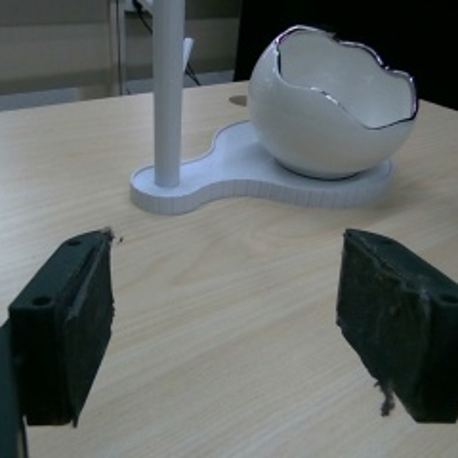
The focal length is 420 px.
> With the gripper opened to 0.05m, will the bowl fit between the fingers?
No
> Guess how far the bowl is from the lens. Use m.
~0.285m
